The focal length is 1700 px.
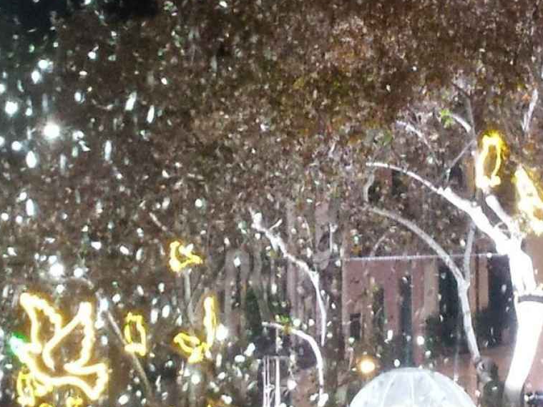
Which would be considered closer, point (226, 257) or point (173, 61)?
point (173, 61)

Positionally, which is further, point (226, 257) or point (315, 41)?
point (226, 257)

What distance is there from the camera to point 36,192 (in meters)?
23.5

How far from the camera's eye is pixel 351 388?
101ft

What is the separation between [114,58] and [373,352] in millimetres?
13067

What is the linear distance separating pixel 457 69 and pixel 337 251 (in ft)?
30.7

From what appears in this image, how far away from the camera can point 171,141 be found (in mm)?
23869

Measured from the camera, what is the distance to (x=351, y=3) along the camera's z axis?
1824cm

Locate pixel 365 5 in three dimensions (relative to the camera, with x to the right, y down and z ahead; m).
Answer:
(0.99, -2.10, 18.07)

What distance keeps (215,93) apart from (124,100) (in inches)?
135

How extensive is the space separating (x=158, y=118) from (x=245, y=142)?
135 inches

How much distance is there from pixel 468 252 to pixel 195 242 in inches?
168

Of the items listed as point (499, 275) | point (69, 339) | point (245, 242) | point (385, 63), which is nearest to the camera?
point (385, 63)

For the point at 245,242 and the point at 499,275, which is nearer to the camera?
the point at 245,242

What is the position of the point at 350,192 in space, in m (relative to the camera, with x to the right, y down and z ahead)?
(1.17, -0.17, 25.18)

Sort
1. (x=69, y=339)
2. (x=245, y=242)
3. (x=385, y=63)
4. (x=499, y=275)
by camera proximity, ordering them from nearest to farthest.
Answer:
(x=385, y=63)
(x=69, y=339)
(x=245, y=242)
(x=499, y=275)

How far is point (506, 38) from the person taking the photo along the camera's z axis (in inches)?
712

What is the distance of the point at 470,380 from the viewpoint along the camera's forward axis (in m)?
34.9

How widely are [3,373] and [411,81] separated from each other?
1456 centimetres

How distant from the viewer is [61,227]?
77.6 ft

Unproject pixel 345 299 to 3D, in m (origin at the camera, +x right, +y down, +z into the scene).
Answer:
(1.50, 1.96, 34.77)

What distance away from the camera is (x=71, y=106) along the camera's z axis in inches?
961

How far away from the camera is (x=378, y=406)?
1134 cm
